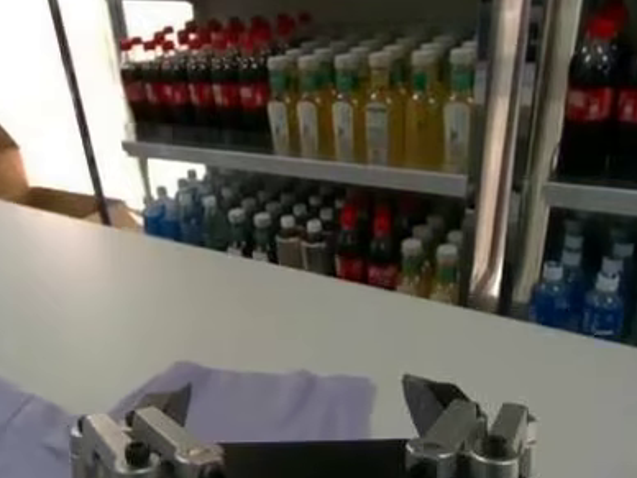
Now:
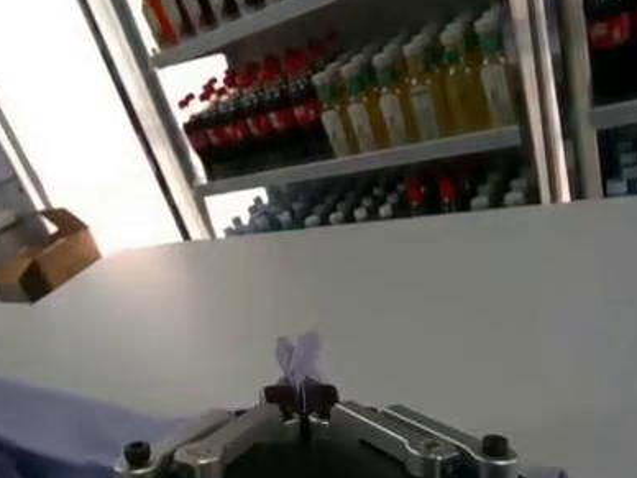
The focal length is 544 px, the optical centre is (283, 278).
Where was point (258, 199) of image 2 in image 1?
[192, 173]
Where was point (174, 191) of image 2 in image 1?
[96, 141]
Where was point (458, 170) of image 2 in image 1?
[399, 201]
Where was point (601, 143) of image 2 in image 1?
[551, 222]
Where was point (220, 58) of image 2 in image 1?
[186, 6]
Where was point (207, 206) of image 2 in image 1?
[148, 160]
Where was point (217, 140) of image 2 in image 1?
[154, 98]
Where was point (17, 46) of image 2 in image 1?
out of view
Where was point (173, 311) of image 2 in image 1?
out of view
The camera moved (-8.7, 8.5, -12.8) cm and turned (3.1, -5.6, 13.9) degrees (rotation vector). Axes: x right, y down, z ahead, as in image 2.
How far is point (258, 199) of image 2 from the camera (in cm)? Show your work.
Same point in image 1: (192, 173)
Lens distortion: small
Corrected for the turn = (192, 173) rotated by (-3.1, 5.6, -13.9) degrees = (227, 222)
Shift in x = 227 − 258 = -31 px
Pixels from centre = 227 − 283 = -56 px
Depth = (focal length × move right − pixels from centre × move ahead) / shift = (544 × (-8.7) − (-56) × (-12.8)) / (-31) = (-4732.8 − 716.8) / (-31) = -5449.6 / (-31) = 175.8 cm
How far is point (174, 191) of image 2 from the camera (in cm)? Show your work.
Same point in image 1: (96, 141)
Lens distortion: small
Corrected for the turn = (96, 141) rotated by (-3.1, 5.6, -13.9) degrees = (132, 216)
Shift in x = 132 − 174 = -42 px
Pixels from centre = 132 − 283 = -151 px
Depth = (focal length × move right − pixels from centre × move ahead) / shift = (544 × (-8.7) − (-151) × (-12.8)) / (-42) = (-4732.8 − 1932.8) / (-42) = -6665.6 / (-42) = 158.7 cm
